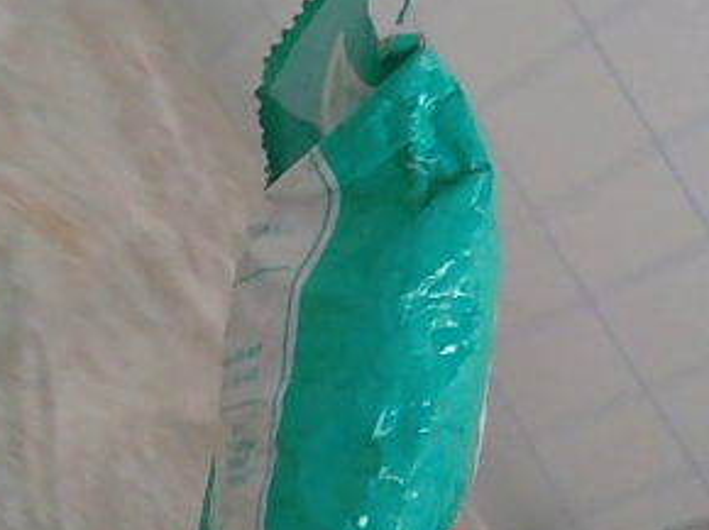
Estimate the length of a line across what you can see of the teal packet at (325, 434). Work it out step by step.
Actual size: about 2.4 cm
Edges: (223, 419), (475, 457)
Size in pixels = sqrt((475 - 223)^2 + (457 - 419)^2) = 255 px
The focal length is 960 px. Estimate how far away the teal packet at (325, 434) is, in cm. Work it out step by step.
Depth = focal length * actual size / size in pixels = 960 * 2.4 / 255 = 9.0 cm
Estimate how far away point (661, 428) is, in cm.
62.6
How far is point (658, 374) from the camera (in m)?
0.613
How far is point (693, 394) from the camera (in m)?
0.607
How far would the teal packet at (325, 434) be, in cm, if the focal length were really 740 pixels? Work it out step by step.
Depth = focal length * actual size / size in pixels = 740 * 2.4 / 255 = 7.0 cm
